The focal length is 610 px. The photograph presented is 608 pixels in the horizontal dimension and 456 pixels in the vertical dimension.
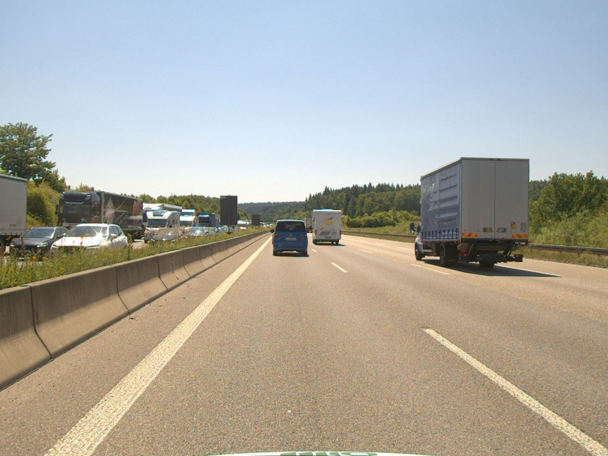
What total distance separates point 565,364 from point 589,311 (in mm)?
5283

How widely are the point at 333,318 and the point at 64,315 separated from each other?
179 inches

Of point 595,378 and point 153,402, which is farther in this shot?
point 595,378

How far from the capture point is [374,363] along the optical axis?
22.9 ft

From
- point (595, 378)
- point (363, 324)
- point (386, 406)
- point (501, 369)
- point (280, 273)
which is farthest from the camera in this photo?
point (280, 273)

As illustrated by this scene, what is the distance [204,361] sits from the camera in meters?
6.96

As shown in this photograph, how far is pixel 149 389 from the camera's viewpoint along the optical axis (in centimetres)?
578

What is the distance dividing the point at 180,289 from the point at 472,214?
37.3ft

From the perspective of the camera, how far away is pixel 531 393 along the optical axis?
582 centimetres

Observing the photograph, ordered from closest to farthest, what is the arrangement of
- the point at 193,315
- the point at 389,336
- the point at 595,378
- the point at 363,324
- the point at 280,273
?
the point at 595,378 < the point at 389,336 < the point at 363,324 < the point at 193,315 < the point at 280,273

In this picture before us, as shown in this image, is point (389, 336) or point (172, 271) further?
point (172, 271)

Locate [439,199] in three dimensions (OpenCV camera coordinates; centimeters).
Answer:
(566, -114, 2570)

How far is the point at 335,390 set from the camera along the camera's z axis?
5.86 m

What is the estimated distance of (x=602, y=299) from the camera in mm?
14009

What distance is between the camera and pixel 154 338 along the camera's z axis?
8.34 m

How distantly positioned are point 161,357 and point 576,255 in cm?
2884

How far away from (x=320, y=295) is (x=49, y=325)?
764cm

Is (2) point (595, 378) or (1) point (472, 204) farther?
(1) point (472, 204)

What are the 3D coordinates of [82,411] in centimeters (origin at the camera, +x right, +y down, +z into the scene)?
(-183, 145, 507)

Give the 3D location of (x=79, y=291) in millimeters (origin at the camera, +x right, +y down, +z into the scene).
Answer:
(-3062, 824, 8318)

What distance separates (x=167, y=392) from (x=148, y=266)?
728cm

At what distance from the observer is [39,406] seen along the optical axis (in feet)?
16.8

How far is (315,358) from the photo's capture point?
7.24m
